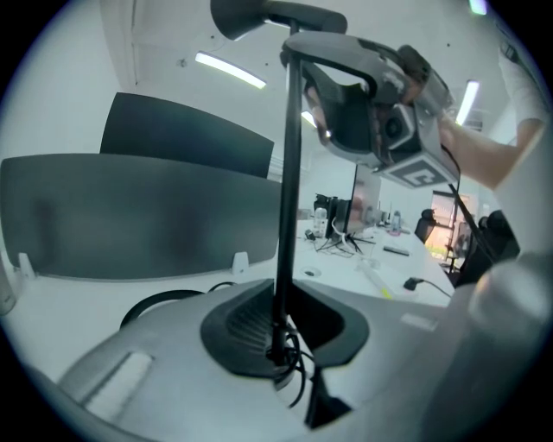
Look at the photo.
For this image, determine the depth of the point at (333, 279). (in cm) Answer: 36.0
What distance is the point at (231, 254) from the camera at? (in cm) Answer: 32.6
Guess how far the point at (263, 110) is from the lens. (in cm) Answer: 286.1
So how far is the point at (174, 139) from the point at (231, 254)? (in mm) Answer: 392
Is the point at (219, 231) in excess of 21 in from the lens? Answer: no
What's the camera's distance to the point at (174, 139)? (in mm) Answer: 303
